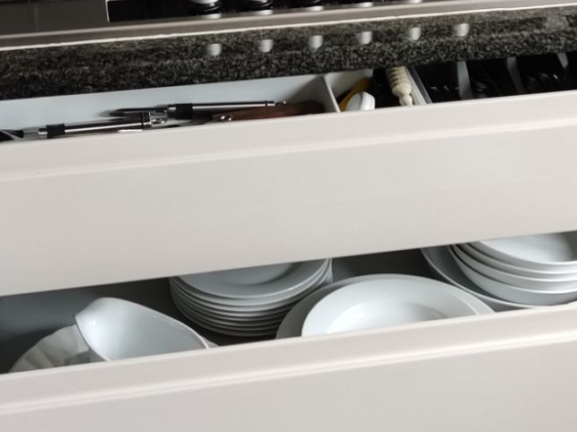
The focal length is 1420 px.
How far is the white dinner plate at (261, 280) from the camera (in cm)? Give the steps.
Endpoints: (173, 282), (330, 266)
Real size ≈ 16.5 cm
Apparent size = √((330 − 173)² + (282 − 266)²) = 158 px
Distance = focal length × real size / apparent size = 1420 × 16.5 / 158 = 148.3 cm
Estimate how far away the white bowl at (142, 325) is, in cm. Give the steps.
Endpoints: (87, 347), (198, 333)
Real size ≈ 11.4 cm
Apparent size = √((198 − 87)² + (347 − 333)²) = 112 px
Distance = focal length × real size / apparent size = 1420 × 11.4 / 112 = 144.5 cm
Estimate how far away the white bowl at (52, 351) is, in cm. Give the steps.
Endpoints: (10, 368), (89, 348)
Real size ≈ 8.2 cm
Apparent size = √((89 − 10)² + (368 − 348)²) = 81 px
Distance = focal length × real size / apparent size = 1420 × 8.2 / 81 = 143.8 cm
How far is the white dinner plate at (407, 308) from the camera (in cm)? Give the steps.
Endpoints: (301, 329), (490, 308)
Real size ≈ 20.0 cm
Apparent size = √((490 − 301)² + (329 − 308)²) = 190 px
Distance = focal length × real size / apparent size = 1420 × 20.0 / 190 = 149.5 cm
